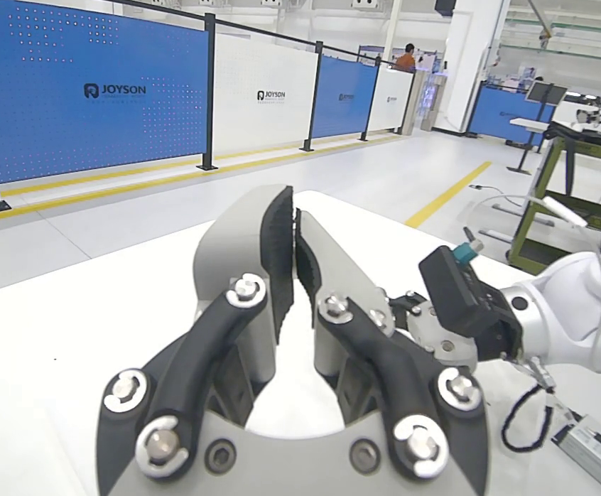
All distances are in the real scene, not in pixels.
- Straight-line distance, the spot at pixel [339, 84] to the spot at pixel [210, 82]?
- My estimate is 1.90 m.
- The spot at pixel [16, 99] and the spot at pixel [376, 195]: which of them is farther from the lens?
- The spot at pixel [376, 195] lies farther out.
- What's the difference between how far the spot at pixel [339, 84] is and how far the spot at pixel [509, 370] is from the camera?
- 3.42 m.
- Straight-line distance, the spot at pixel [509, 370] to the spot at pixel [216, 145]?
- Looks like 2.77 m.
